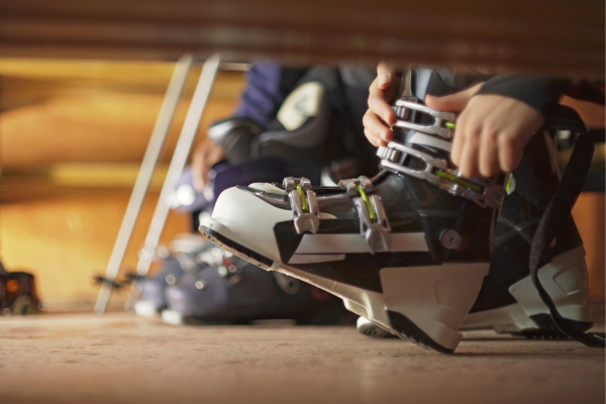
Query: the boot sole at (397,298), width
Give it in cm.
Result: ~6.6 cm
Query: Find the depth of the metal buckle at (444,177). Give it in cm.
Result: ~93.2 cm
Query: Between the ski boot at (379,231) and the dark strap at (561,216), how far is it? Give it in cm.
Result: ~21.1 cm
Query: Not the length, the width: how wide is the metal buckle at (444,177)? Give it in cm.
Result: ~2.7 cm
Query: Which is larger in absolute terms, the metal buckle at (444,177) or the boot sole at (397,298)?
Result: the boot sole
